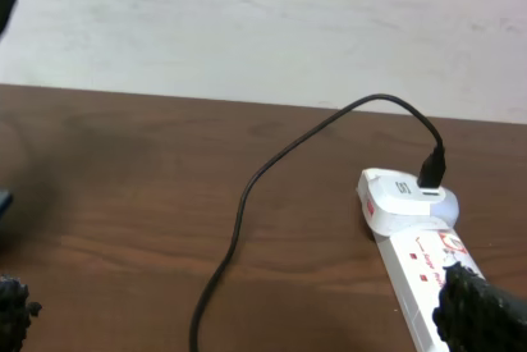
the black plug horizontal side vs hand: right
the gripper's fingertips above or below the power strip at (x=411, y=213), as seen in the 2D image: below
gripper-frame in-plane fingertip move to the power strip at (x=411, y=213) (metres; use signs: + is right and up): 0.146, -0.096
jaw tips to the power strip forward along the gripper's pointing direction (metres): 0.205
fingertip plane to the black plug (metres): 0.225
